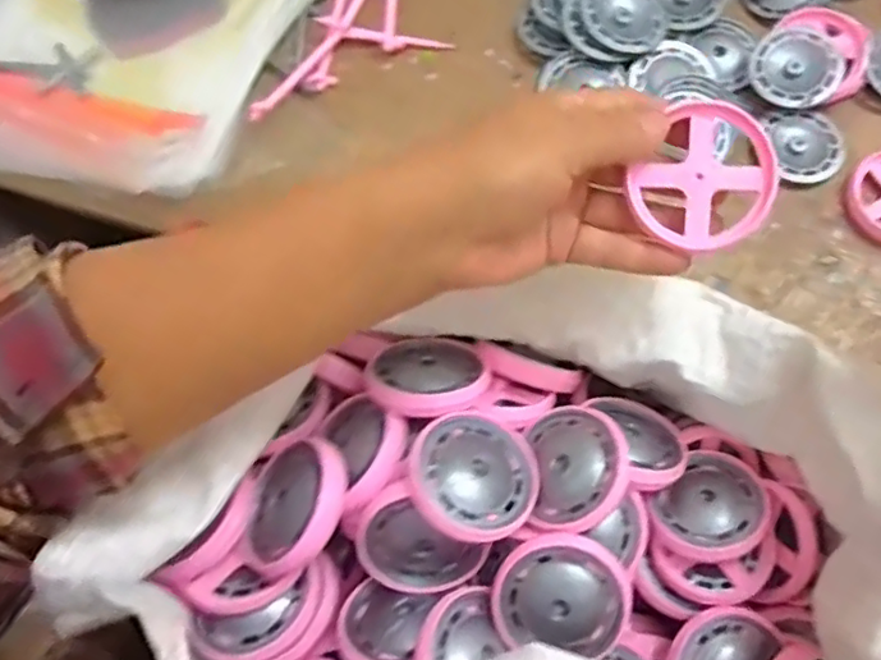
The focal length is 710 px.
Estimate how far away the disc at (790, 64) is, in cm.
45.7
